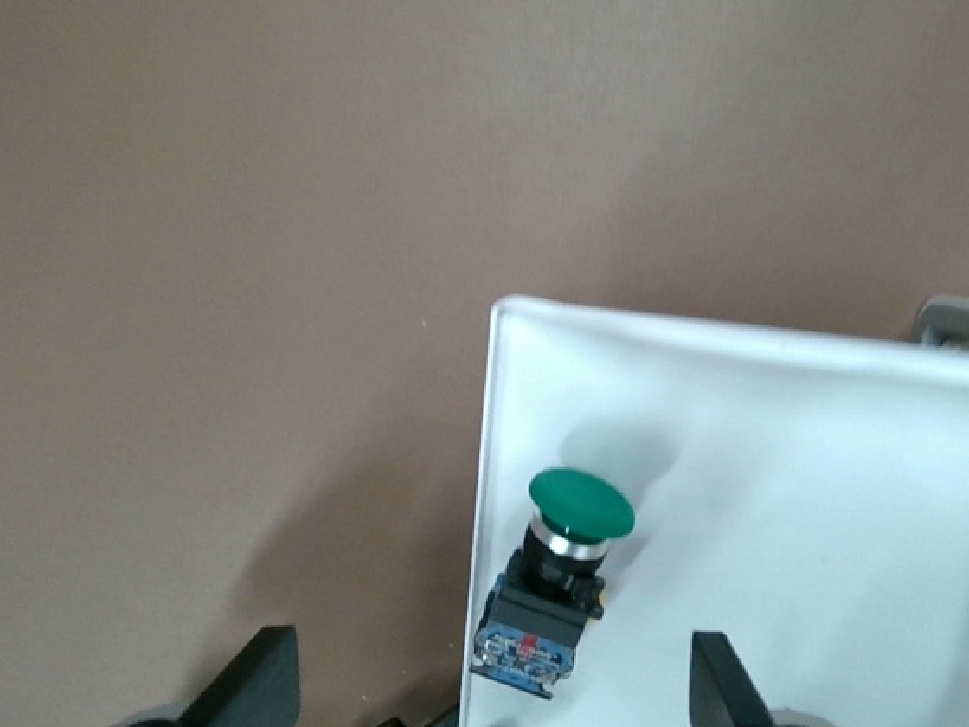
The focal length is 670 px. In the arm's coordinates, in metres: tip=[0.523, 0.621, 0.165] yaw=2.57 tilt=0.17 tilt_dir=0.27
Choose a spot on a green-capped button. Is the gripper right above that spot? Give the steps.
Green-capped button: at (583, 509)
Going straight down, the gripper lands at: (535, 522)
Gap right in the image ≈ 0.017 m
Gap up in the image ≈ 0.005 m
Image right, in the arm's axes = (cos(yaw), sin(yaw)) = (cos(2.57), sin(2.57)) = (-0.841, 0.541)
Image up, in the arm's axes = (-sin(yaw), cos(yaw)) = (-0.541, -0.841)
Move = gap right · image right + gap up · image up = 0.017 · (-0.841, 0.541) + 0.005 · (-0.541, -0.841) = (-0.017, 0.005) m
New position = tip + move = (0.523, 0.621) + (-0.017, 0.005) = (0.506, 0.626) m
Distance to move = √((-0.017)² + 0.005²) = 0.018 m
Lined up (within 0.02 m)? 0.018 < 0.02, so yes
